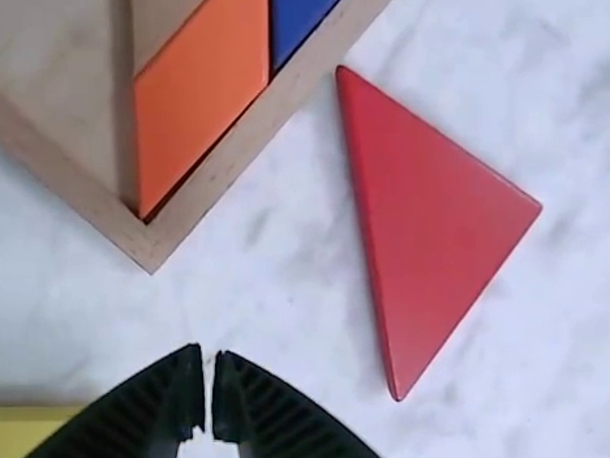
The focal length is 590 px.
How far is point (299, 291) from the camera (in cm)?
17.5
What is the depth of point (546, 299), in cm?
18.0
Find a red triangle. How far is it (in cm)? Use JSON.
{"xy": [442, 219], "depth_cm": 16.5}
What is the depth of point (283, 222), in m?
0.170
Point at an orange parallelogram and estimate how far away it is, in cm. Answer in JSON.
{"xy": [207, 75], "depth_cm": 15.1}
